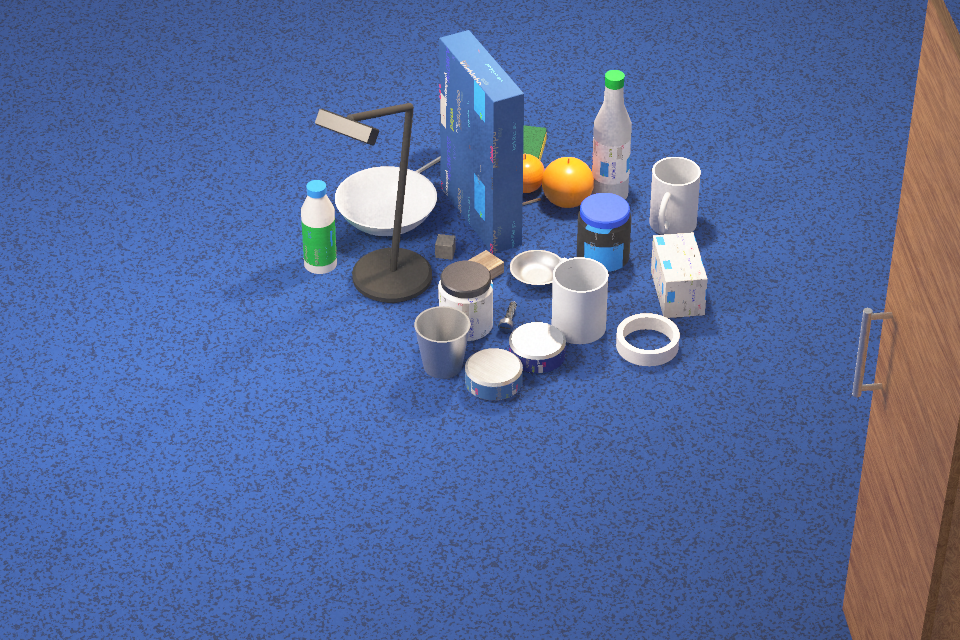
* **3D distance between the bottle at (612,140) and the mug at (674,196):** 0.14 meters
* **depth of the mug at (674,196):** 3.82 meters
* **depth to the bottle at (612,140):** 3.85 meters
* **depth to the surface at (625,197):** 3.94 meters
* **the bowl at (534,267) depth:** 3.80 meters
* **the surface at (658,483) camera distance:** 3.44 meters
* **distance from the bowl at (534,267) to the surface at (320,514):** 0.62 meters
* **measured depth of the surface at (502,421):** 3.54 meters
